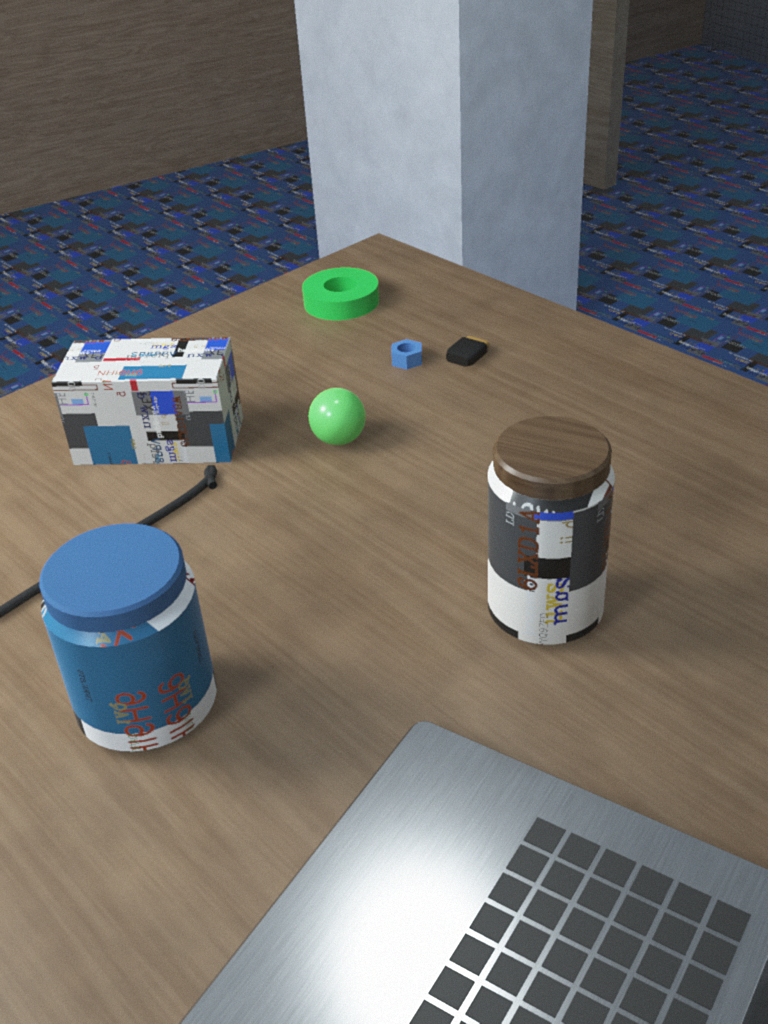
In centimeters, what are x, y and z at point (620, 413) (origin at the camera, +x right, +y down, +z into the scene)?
(18.9, -7.9, 89.4)

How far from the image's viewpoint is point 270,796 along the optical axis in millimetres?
613

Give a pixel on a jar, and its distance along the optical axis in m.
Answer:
[549, 528], 0.630 m

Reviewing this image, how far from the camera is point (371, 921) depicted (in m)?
0.536

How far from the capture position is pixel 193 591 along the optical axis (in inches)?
24.28

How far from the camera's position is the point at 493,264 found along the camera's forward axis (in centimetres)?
213.9

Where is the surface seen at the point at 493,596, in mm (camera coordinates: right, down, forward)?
(68, 52, 693)

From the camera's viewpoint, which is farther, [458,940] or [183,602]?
[183,602]

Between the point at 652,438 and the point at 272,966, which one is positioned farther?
the point at 652,438

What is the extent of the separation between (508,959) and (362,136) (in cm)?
185.1

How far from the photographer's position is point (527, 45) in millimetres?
1950

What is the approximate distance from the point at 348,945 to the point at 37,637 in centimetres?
31.1

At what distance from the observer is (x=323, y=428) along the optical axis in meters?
0.856

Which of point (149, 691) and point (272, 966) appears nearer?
point (272, 966)

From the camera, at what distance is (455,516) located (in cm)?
80.1

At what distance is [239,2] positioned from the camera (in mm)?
3180

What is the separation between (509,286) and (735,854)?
64.6cm

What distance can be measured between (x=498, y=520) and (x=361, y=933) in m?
0.241
